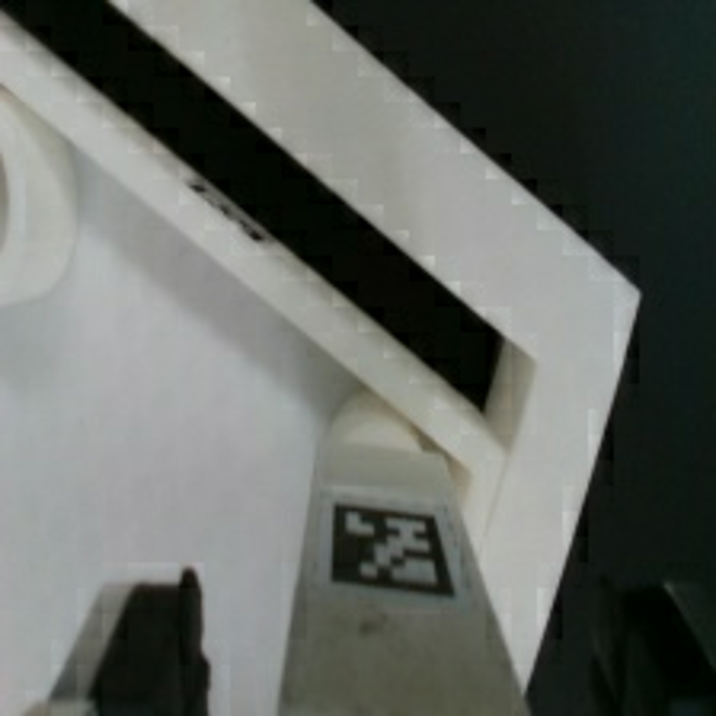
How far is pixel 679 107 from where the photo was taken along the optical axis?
0.485ft

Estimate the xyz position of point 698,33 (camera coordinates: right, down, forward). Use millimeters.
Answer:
(97, -52, 146)

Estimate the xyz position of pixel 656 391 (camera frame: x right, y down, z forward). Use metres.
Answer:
(0.089, 0.007, 0.154)

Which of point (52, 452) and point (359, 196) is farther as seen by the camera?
point (52, 452)

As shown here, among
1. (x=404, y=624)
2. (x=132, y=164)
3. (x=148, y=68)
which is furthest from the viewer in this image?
(x=148, y=68)

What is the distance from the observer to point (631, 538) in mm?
157

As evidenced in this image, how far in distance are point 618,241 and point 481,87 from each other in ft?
0.159

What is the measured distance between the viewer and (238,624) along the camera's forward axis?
0.512ft

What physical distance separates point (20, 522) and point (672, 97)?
207 millimetres

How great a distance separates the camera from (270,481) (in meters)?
0.153

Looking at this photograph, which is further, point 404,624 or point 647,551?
point 647,551

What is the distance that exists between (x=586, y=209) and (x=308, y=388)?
88 mm

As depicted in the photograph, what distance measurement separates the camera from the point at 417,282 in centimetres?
15.1

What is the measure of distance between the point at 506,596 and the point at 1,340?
14.9cm

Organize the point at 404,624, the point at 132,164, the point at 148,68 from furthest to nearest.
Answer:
the point at 148,68 → the point at 132,164 → the point at 404,624

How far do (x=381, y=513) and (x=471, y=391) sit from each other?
0.240 ft

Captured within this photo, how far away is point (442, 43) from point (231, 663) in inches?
4.83

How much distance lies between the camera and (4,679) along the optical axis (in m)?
0.156

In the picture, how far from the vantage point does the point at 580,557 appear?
0.518 ft

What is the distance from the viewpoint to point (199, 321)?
0.488ft

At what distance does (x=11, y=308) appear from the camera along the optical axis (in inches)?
5.84

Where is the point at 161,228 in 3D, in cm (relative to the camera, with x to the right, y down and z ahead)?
(-5.8, -2.0, 14.6)

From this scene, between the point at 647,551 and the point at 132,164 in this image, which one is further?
the point at 647,551
